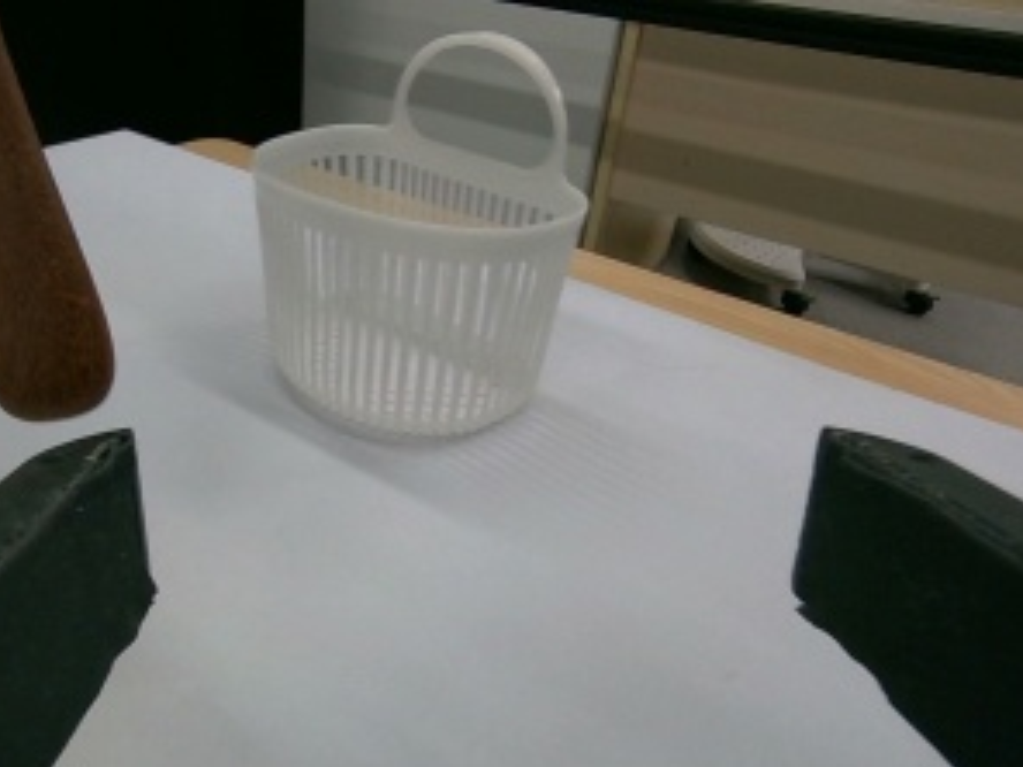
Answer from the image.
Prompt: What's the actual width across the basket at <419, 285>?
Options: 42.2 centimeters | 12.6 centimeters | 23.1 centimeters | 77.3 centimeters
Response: 12.6 centimeters

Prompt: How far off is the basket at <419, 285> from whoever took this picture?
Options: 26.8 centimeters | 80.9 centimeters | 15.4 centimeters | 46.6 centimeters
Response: 26.8 centimeters

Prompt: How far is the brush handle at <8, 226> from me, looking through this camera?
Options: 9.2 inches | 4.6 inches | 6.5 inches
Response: 6.5 inches

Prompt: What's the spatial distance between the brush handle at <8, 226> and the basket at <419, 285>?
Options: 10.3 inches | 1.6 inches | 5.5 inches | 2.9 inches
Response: 5.5 inches

